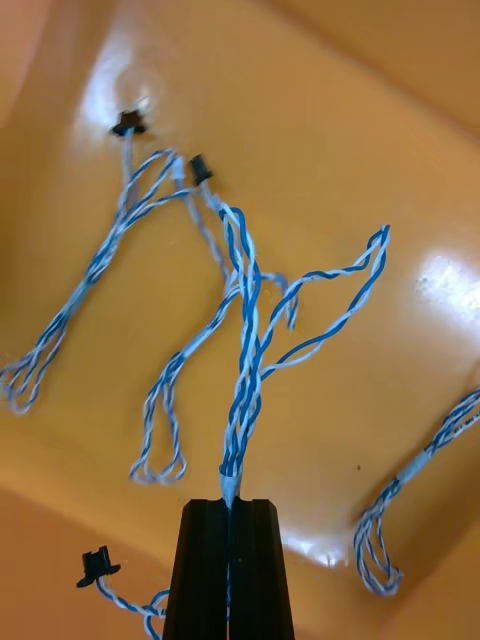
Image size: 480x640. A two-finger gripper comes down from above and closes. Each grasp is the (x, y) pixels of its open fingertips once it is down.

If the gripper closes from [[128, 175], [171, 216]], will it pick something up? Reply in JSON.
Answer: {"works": true}

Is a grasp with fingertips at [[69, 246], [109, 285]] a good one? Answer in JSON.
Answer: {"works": false, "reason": "misses"}

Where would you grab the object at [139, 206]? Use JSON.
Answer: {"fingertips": [[123, 183], [168, 215]]}

